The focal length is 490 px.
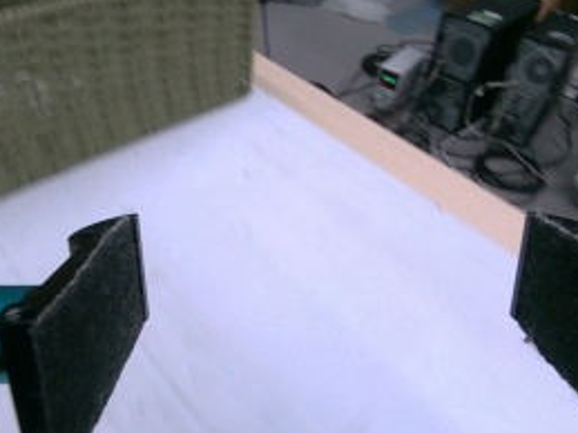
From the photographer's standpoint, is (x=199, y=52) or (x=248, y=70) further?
(x=248, y=70)

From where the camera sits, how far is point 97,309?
3.05 inches

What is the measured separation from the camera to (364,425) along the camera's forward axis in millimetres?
242

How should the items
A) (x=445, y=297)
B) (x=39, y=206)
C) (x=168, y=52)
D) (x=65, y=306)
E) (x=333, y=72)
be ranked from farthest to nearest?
(x=333, y=72) → (x=168, y=52) → (x=39, y=206) → (x=445, y=297) → (x=65, y=306)

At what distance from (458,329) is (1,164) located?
0.311 metres

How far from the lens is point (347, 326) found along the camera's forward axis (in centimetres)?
28.3

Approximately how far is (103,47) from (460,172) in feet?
4.372

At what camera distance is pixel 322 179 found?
380 millimetres

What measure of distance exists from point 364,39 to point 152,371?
2147mm

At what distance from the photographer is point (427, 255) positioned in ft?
1.084

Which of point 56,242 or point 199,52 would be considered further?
point 199,52

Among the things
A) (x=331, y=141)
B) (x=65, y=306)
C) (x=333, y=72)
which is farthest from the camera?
(x=333, y=72)

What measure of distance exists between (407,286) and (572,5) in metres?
2.402

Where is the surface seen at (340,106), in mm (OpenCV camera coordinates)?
(51, -111, 489)

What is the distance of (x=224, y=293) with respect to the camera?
0.961 feet

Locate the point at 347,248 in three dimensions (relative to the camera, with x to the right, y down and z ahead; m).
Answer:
(0.039, 0.022, 0.328)

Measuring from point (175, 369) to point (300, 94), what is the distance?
326 millimetres

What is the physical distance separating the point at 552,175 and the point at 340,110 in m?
1.301

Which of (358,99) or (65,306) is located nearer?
(65,306)

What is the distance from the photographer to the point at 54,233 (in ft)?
1.032

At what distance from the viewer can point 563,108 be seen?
181.5cm

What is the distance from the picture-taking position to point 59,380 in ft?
0.212

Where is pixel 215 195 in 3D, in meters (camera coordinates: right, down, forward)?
(-0.054, -0.016, 0.355)
